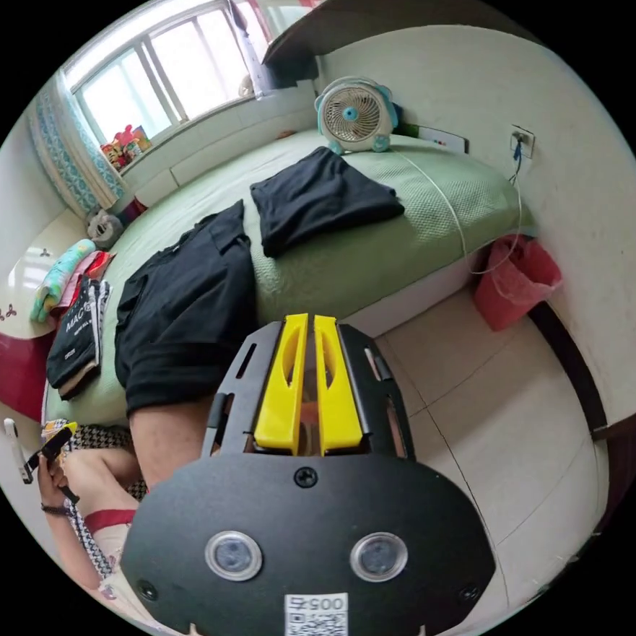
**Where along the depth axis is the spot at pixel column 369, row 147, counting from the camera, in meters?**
0.641

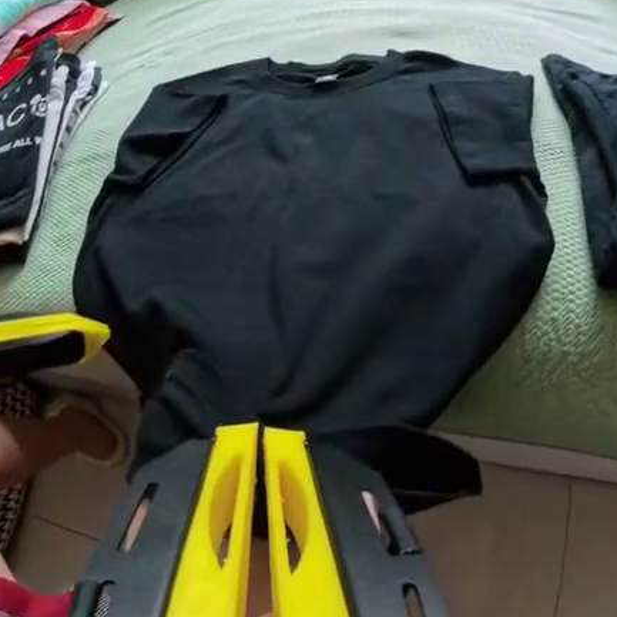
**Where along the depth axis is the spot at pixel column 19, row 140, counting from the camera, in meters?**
0.526

